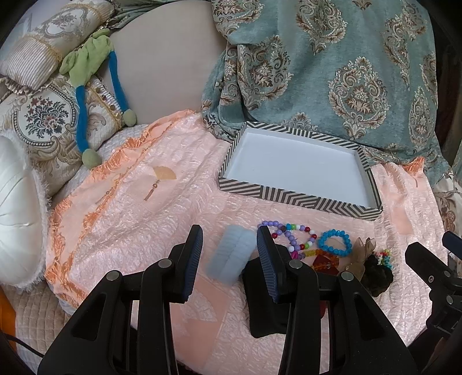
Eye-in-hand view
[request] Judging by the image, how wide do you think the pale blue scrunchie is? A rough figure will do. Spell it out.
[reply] four centimetres
